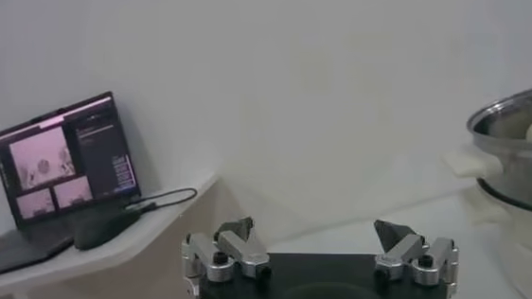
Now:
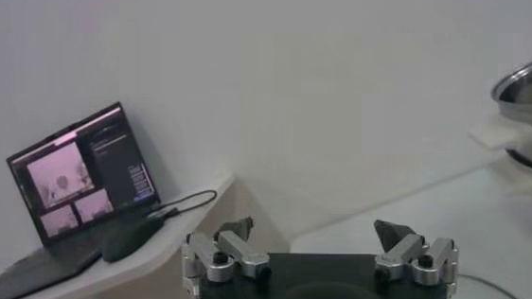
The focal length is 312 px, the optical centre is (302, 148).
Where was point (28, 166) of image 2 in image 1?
[11, 145]
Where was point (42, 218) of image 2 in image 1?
[18, 199]
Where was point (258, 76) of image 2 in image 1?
[251, 81]
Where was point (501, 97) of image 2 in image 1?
[475, 128]
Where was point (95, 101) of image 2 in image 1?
[86, 88]
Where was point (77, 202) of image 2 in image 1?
[56, 187]
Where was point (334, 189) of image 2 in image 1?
[314, 200]
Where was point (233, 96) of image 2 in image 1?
[224, 99]
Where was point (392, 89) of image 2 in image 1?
[379, 108]
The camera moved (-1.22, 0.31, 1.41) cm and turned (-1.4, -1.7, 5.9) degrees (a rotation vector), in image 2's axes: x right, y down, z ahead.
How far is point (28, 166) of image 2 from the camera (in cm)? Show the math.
In image 1: (11, 145)
Lens distortion: small
Without the rotation = (11, 145) rotated by (1.4, 1.7, -5.9) degrees = (29, 166)
Shift in x = 29 − 28 = 1 px, too small to triangulate
Depth ≈ 76.6 cm
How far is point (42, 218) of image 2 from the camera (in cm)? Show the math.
In image 1: (18, 199)
Lens distortion: small
Without the rotation = (18, 199) rotated by (1.4, 1.7, -5.9) degrees = (42, 218)
Shift in x = 42 − 42 = 0 px, too small to triangulate
Depth ≈ 77.8 cm
